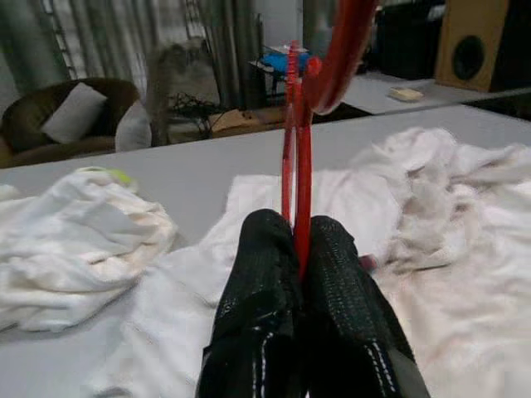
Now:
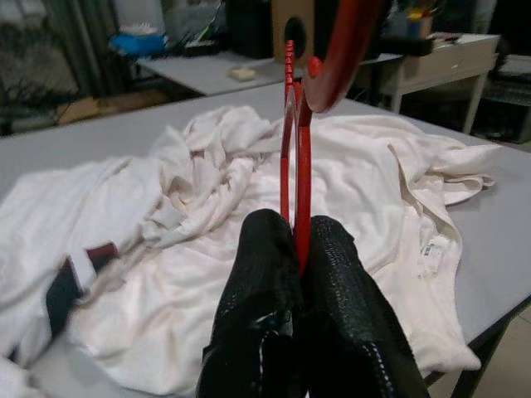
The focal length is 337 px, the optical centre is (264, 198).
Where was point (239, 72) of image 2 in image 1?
[403, 93]
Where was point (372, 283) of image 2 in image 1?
on the gripper
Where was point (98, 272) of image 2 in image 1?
hidden
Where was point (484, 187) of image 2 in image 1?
out of view
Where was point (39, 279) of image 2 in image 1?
hidden
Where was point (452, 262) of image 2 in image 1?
out of view
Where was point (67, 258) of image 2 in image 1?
hidden
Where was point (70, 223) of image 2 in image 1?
hidden
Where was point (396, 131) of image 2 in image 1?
out of view
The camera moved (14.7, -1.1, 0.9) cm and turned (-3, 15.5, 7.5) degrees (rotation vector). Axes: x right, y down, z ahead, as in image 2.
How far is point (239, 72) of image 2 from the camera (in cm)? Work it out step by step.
Match in image 1: (403, 93)
Lens distortion: small
Without the rotation = (403, 93) rotated by (3, -15.5, -7.5) degrees = (292, 70)
Parallax in x = 292 - 239 = 53 px
Pixels from centre = 292 - 264 = 28 px
Depth = (focal length * move right - pixels from centre * move ahead) / parallax = (337 * 14.7 - 28 * 0.9) / 53 = (4953.9 - 25.2) / 53 = 4928.7 / 53 = 93.0 cm
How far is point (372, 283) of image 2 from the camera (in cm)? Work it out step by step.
Match in image 1: it moves with the camera, so can't triangulate
Depth ~ 6.7 cm
